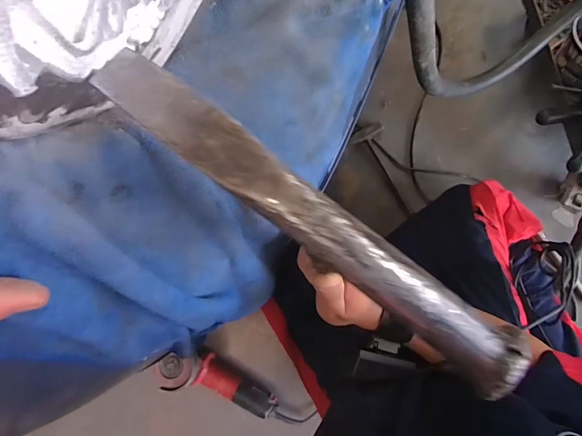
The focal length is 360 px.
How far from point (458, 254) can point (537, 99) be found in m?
0.47

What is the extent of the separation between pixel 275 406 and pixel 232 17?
0.80m

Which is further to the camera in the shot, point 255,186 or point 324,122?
point 324,122

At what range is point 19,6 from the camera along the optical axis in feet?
0.48

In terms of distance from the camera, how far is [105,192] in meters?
0.20

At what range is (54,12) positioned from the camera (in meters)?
0.16

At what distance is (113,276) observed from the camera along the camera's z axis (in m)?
0.20

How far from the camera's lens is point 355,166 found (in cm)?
83.4

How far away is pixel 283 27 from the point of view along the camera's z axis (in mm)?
220

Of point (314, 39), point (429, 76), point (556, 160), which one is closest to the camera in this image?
point (314, 39)

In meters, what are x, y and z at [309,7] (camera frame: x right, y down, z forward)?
(0.012, -0.129, 0.221)

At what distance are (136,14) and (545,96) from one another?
83.8cm

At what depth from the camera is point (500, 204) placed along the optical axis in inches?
25.98

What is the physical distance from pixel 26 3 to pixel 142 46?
0.198 feet

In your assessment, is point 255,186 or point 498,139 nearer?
point 255,186

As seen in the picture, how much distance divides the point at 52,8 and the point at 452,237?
560 millimetres

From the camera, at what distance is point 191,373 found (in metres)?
0.79

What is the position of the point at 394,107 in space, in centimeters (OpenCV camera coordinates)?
(25.6, -27.1, 86.8)

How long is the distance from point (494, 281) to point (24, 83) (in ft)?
1.91

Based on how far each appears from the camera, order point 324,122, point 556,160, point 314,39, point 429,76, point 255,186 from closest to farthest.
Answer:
point 255,186 < point 314,39 < point 324,122 < point 429,76 < point 556,160

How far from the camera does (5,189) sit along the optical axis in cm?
15.7

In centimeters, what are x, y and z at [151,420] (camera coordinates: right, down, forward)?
(-37.0, 54.3, 98.5)

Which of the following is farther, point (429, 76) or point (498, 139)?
point (498, 139)
